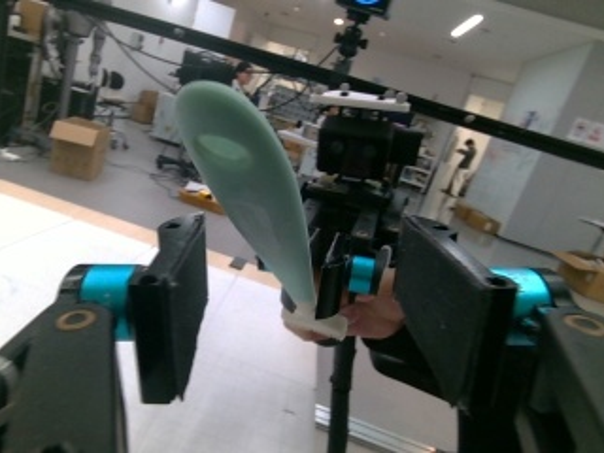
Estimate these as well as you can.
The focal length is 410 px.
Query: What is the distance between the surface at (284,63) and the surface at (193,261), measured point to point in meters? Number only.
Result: 1.07
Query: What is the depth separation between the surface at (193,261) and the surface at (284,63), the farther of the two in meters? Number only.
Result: 0.97
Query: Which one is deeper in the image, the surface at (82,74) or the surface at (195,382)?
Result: surface at (82,74)
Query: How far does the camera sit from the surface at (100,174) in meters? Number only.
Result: 2.91
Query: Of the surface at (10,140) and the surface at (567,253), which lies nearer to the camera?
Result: surface at (10,140)
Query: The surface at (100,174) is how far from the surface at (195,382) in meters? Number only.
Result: 2.98
